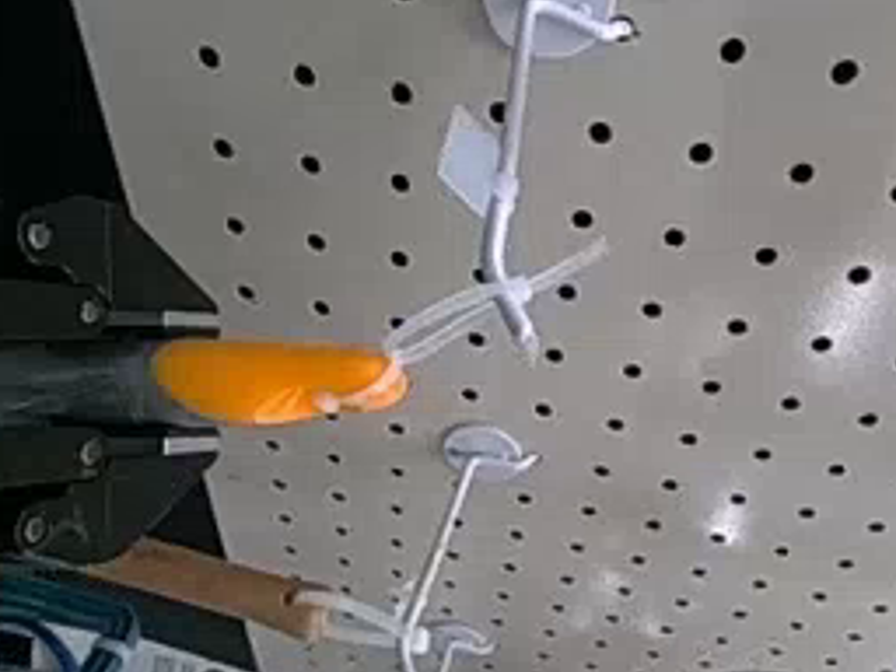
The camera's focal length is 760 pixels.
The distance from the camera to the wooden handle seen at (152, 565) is 25.6 centimeters.
